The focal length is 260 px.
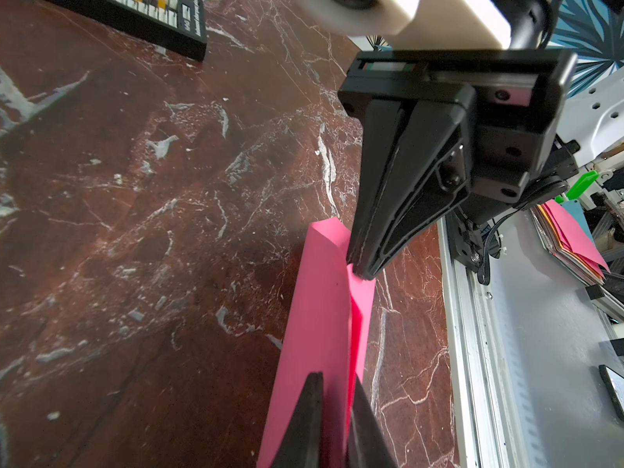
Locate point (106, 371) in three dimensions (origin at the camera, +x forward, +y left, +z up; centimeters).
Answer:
(13.1, 9.6, -6.1)

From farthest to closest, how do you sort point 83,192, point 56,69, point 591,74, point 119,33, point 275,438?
point 591,74 > point 119,33 > point 56,69 > point 83,192 > point 275,438

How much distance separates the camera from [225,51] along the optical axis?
287mm

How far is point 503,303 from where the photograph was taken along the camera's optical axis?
1.156 feet

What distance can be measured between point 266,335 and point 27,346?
10.8 centimetres

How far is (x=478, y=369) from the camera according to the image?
26.5 centimetres

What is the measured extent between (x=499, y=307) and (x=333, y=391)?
362 millimetres

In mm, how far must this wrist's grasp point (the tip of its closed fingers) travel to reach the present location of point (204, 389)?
87

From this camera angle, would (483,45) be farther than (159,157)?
No

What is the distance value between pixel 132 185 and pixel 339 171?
193mm

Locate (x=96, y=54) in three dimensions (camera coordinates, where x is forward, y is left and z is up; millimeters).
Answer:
(205, 157, 124)

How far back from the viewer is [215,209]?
0.197 meters

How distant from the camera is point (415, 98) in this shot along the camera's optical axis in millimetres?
115

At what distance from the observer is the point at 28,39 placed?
0.184 m

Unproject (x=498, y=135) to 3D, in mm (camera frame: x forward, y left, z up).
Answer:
(116, -88, 43)

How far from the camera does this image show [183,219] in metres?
0.182

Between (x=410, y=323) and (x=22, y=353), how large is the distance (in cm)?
25.4

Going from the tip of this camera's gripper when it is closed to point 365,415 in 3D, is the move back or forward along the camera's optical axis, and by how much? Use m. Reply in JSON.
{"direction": "back", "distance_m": 0.025}

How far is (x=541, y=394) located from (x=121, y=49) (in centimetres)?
54.3

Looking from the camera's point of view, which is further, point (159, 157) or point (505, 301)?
point (505, 301)

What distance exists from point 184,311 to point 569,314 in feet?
2.108

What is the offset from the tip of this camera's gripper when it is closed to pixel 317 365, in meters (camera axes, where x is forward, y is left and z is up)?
(0.012, 0.005, 0.000)

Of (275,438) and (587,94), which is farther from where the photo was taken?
(587,94)

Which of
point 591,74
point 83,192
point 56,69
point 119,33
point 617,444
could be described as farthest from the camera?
point 591,74

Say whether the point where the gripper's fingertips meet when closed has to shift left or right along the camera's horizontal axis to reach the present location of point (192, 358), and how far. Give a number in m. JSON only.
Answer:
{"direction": "left", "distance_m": 0.072}

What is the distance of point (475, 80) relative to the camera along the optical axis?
0.347 ft

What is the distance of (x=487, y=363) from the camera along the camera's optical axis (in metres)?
0.278
